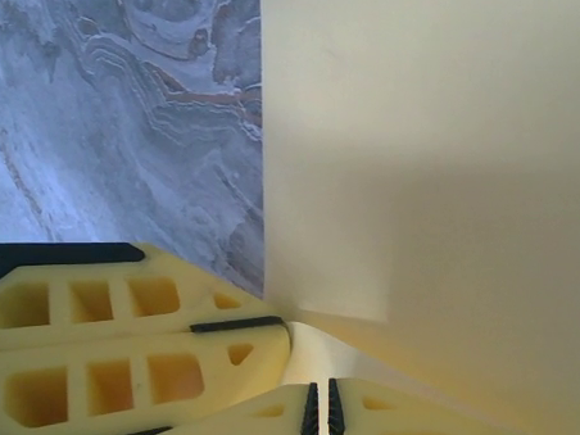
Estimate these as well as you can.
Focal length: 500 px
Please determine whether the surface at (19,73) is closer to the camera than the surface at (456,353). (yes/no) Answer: no
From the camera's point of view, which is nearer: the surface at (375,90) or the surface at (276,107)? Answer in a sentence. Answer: Depth-wise, of the surface at (375,90) and the surface at (276,107), the nearer is the surface at (375,90).
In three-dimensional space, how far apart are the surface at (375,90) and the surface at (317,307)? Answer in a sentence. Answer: From the surface at (375,90) to the surface at (317,307) it is 51 millimeters.
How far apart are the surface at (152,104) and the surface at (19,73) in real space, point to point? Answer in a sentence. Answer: Measured point to point, the surface at (152,104) and the surface at (19,73) are 115 millimeters apart.
